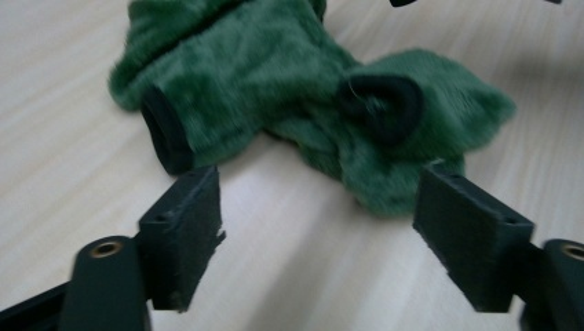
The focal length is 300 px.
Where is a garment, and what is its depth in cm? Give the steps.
Position in the image: (276, 76)
Edge pixels: (119, 63), (494, 134)
Size in the image = sqrt((494 - 119)^2 + (134 - 63)^2) = 382 px
Actual size: about 22.4 cm
Distance = focal length * actual size / size in the image = 300 * 22.4 / 382 = 17.6 cm
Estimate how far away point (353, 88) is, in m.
0.16
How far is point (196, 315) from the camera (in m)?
0.14
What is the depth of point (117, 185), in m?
0.17
